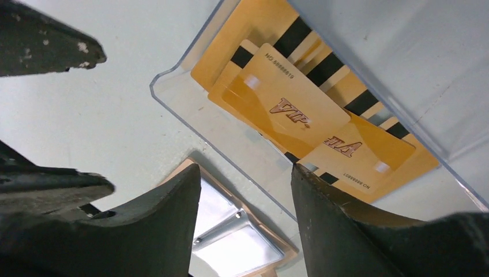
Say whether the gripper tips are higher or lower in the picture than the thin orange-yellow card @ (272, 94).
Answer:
Lower
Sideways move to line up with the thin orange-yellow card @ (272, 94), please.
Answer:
Right 1.9 cm
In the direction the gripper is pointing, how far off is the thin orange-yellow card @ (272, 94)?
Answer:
Around 5.9 cm
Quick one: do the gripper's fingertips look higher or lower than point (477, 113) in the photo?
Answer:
Lower
